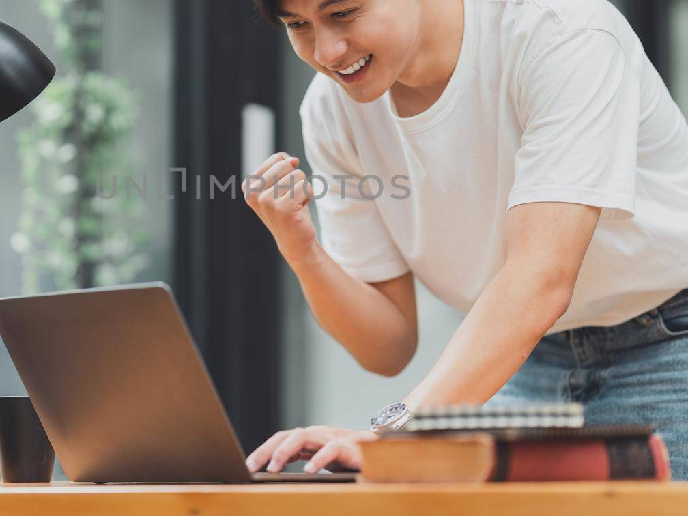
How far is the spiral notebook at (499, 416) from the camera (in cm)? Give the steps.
Opposite edges: (400, 424), (584, 416)
Actual span: about 19.3 cm
Span in pixels = sqrt((584 - 400)^2 + (424 - 416)^2) = 184 px
Focal length: about 3710 px
Distance = focal length * actual span / span in pixels = 3710 * 19.3 / 184 = 389.1 cm
